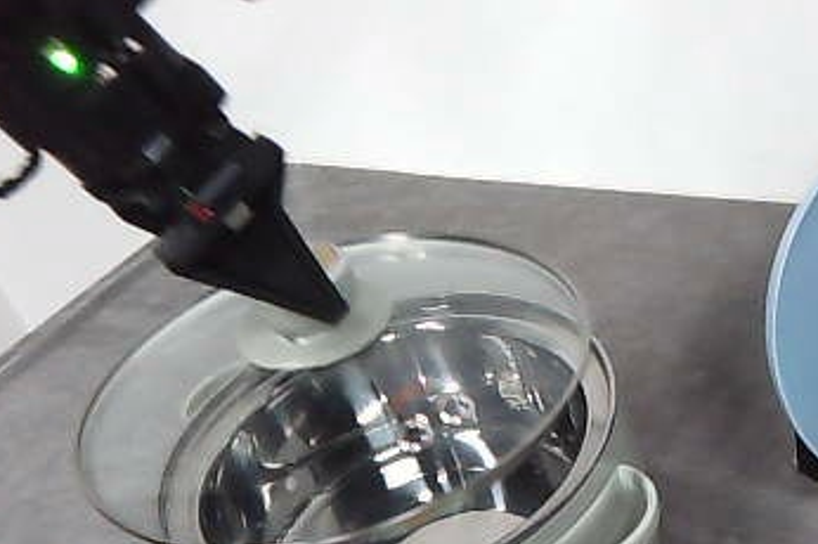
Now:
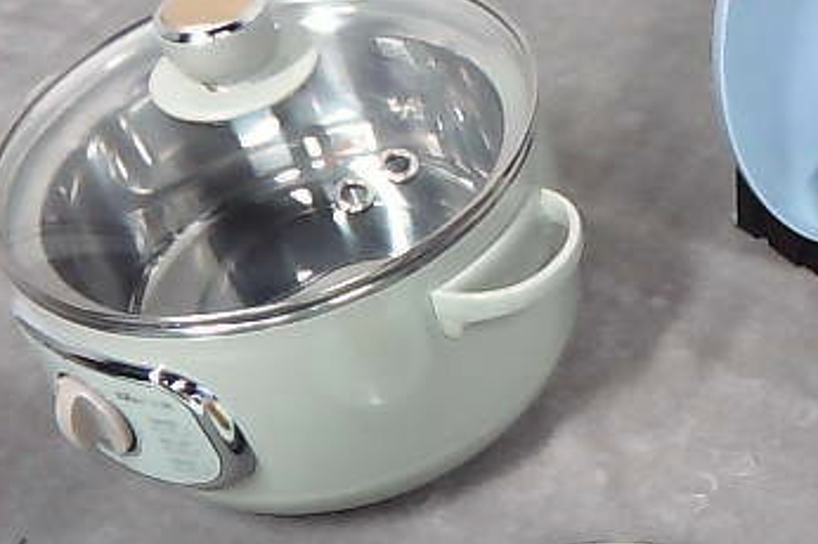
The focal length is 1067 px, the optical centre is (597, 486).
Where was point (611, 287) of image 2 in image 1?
[687, 531]
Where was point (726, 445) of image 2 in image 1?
out of view
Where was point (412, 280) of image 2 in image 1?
out of view
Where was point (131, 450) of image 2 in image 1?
out of view
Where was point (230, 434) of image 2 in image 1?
out of view
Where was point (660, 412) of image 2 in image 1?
out of view
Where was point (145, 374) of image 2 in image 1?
out of view
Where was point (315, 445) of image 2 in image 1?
out of view
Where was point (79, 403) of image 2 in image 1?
out of view
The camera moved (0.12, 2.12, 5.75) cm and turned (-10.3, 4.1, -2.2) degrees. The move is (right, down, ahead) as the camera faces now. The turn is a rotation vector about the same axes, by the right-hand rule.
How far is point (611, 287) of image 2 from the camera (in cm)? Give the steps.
Same point in image 1: (687, 531)
Lens distortion: small
With the camera's turn undone = (687, 531) rotated by (10.3, -4.1, 2.2) degrees = (613, 340)
Disparity in y = 340 − 287 = 53 px
Pixels from centre = 340 − 486 = -146 px
Depth = (focal length × move down − pixels from centre × move ahead) ÷ disparity = (1067 × 2.12 − (-146) × 5.75) ÷ 53 = (2262.04 − (-839.5)) ÷ 53 = 3101.54 ÷ 53 = 58.5 cm
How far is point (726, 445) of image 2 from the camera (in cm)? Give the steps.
Same point in image 1: out of view, so can't triangulate
Depth ≈ 50.8 cm
